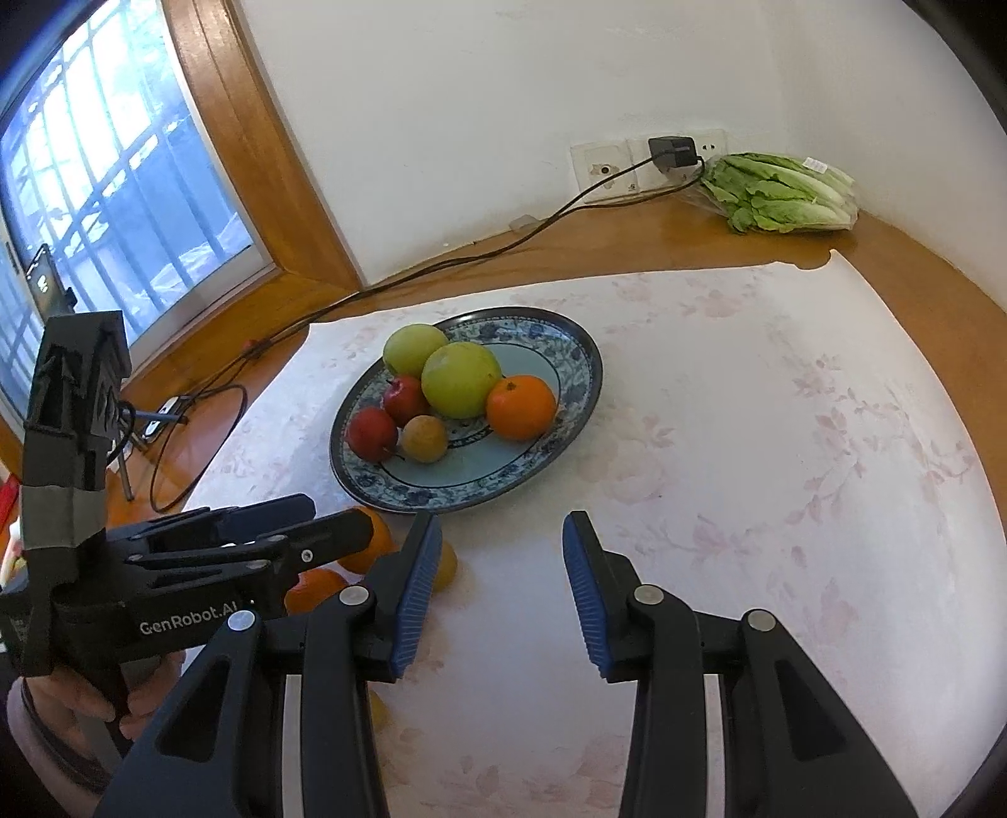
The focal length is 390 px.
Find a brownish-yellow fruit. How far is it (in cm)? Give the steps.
Pixel: (425, 435)
Opposite edges: (400, 439), (447, 439)
Size in pixels = 447 - 400 = 47 px
True size ≈ 2.6 cm
Distance = focal length × true size / size in pixels = 390 × 2.6 / 47 = 21.6 cm
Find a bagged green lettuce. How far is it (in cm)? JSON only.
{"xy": [781, 194], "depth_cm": 29.3}
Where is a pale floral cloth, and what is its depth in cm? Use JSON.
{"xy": [771, 450], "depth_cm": 16.1}
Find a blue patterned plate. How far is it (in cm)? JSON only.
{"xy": [480, 467], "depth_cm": 20.4}
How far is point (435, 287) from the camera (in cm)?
42.7
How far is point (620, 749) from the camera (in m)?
0.10
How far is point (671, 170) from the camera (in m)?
0.45
